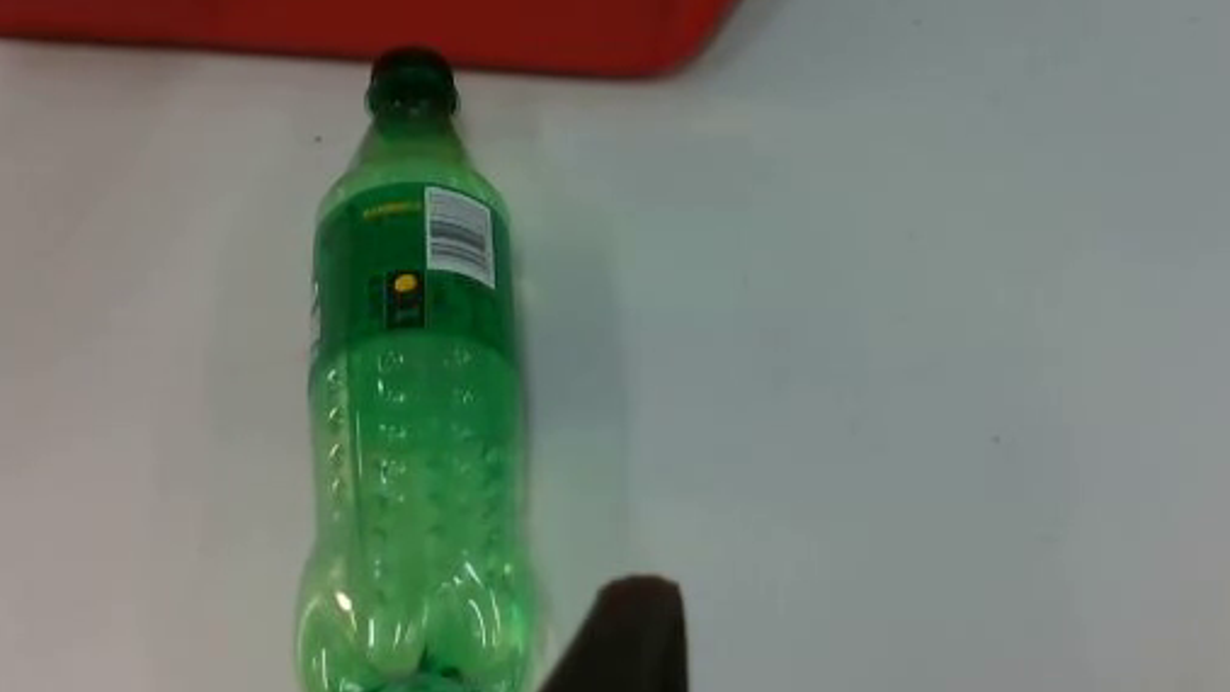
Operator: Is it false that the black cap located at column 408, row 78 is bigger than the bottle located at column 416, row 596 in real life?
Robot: yes
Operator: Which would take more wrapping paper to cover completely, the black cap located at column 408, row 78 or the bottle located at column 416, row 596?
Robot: the bottle
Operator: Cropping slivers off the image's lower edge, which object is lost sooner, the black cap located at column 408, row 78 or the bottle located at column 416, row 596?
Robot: the bottle
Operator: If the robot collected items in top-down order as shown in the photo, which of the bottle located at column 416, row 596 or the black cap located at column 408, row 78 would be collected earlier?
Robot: the black cap
